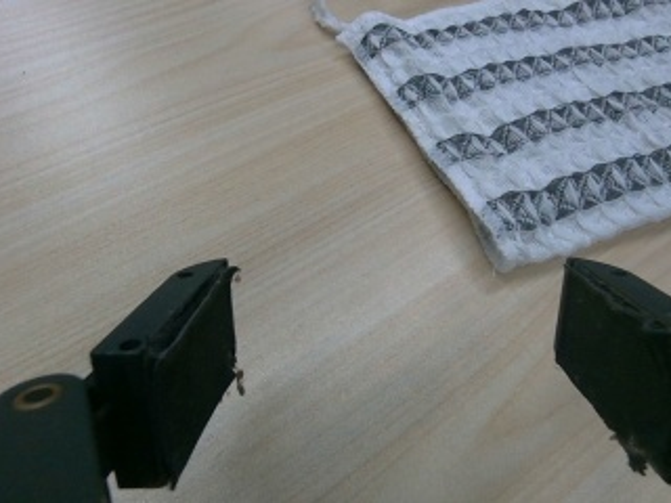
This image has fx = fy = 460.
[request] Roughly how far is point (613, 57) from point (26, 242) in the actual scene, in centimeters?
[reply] 24.9 cm
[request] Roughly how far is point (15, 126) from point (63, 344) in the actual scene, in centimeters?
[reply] 9.2 cm
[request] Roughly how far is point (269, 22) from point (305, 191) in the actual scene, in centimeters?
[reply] 10.4 cm
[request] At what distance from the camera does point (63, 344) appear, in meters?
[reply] 0.122 m
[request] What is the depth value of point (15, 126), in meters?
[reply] 0.166 m
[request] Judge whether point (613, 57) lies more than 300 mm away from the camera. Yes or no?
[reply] no
